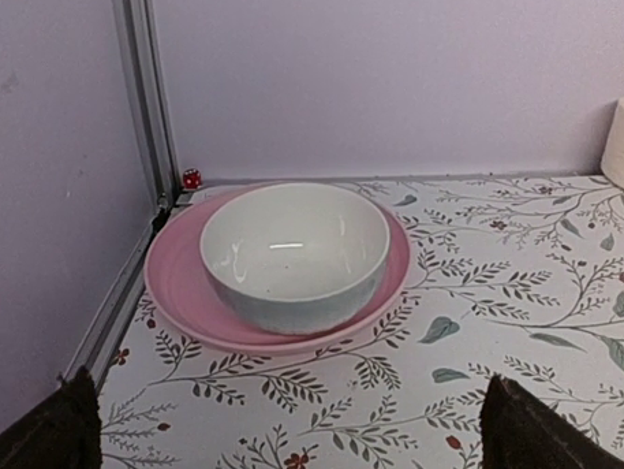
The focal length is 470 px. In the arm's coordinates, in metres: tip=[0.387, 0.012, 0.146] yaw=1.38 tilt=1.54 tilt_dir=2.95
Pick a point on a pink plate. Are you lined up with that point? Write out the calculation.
Pink plate: at (176, 278)
Going straight down, the gripper lands: below the picture
Error right in the picture ≈ -0.091 m
Error up in the picture ≈ 0.197 m
Picture right, in the arm's axes = (cos(yaw), sin(yaw)) = (cos(1.38), sin(1.38)) = (0.190, 0.982)
Picture up, in the arm's axes = (-sin(yaw), cos(yaw)) = (-0.982, 0.190)
Move = error right * picture right + error up * picture up = -0.091 * (0.190, 0.982) + 0.197 * (-0.982, 0.190) = (-0.211, -0.052) m
Goal = tip + move = (0.387, 0.012) + (-0.211, -0.052) = (0.176, -0.040) m
Length of the move = sqrt((-0.211)^2 + (-0.052)^2) = 0.217 m
Lined up (within 0.02 m)? 0.217 >= 0.02, so no
